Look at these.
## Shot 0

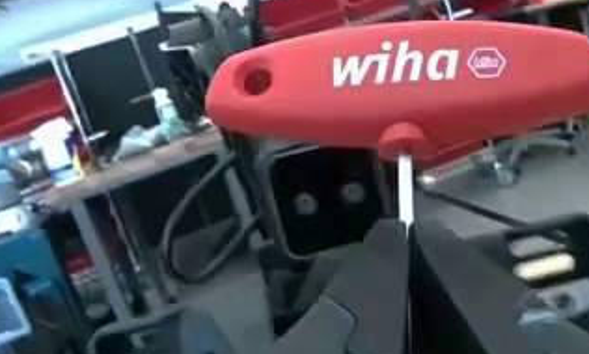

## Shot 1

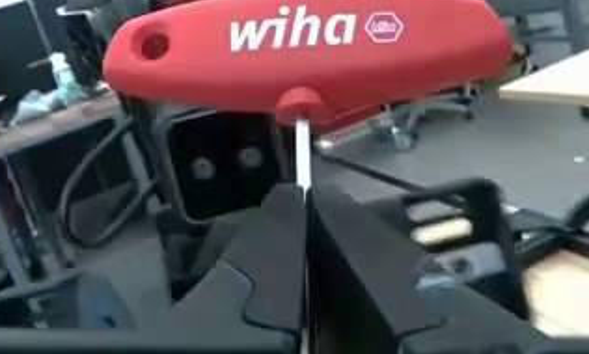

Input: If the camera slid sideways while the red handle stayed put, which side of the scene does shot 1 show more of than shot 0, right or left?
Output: right
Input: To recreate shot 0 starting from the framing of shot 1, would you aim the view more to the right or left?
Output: left
